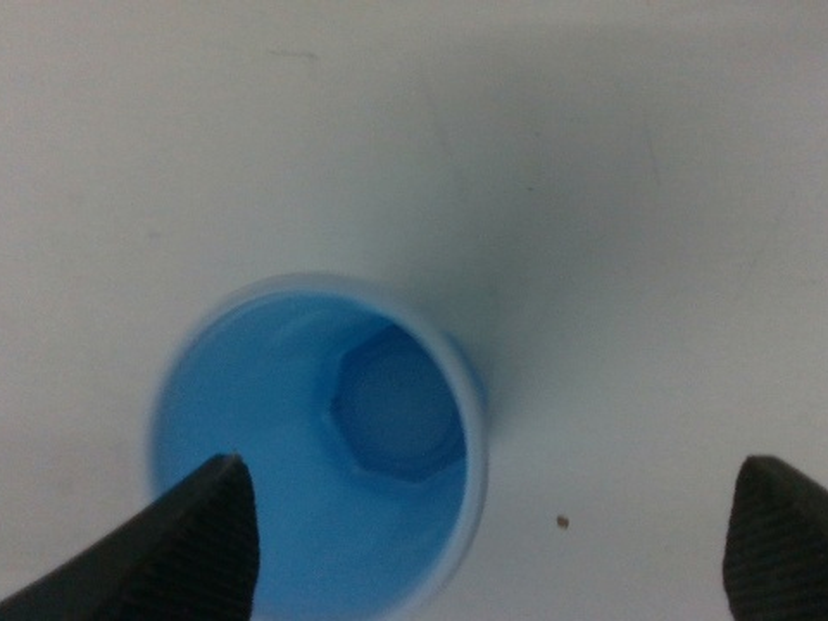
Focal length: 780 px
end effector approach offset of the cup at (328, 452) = 9.7 centimetres
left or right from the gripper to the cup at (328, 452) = Left
